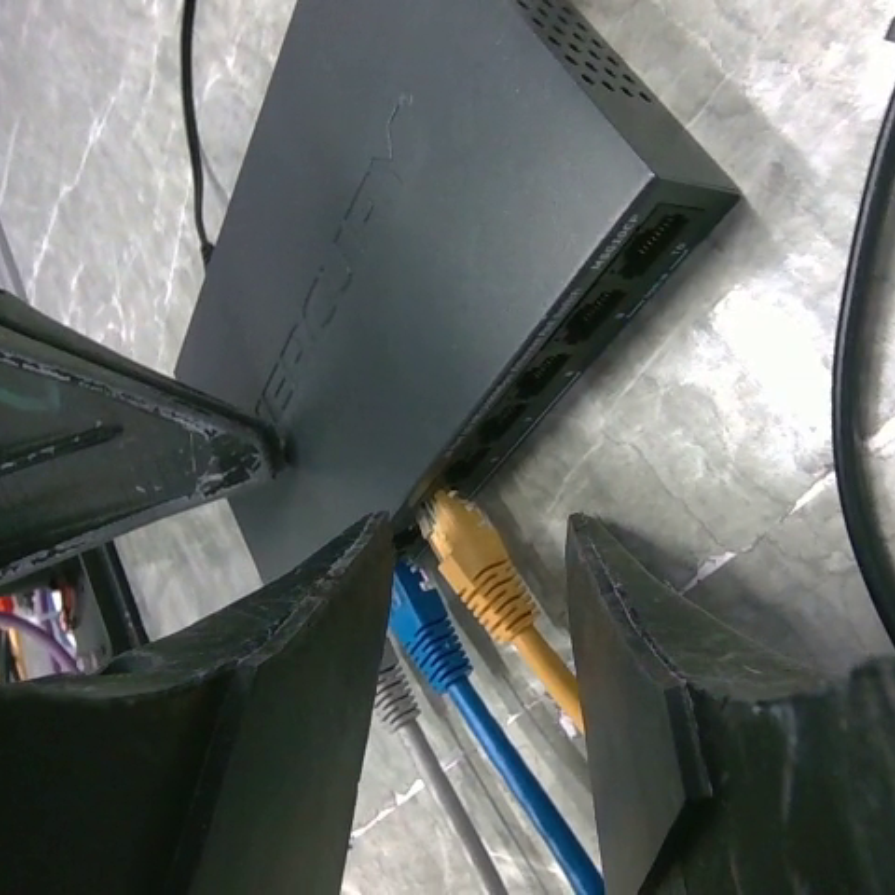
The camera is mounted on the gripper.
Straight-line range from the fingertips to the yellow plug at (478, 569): 0.8 cm.
